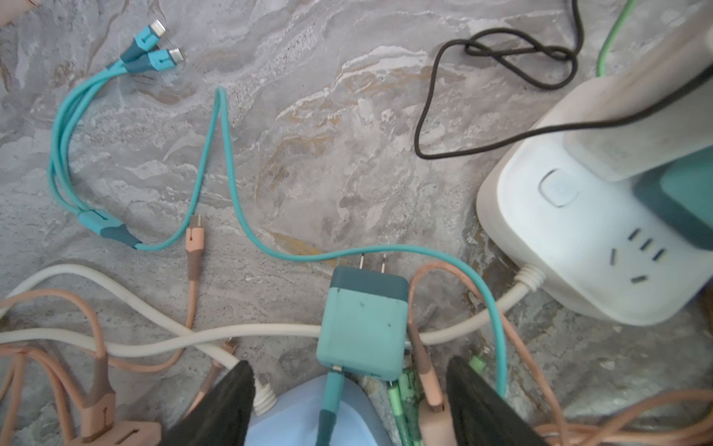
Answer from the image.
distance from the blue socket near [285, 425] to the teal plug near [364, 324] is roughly 6 centimeters
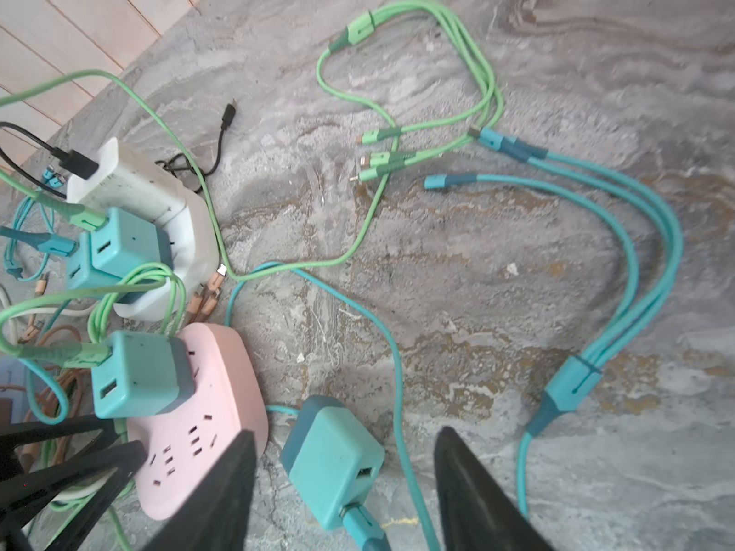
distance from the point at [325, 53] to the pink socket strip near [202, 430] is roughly 29 centimeters
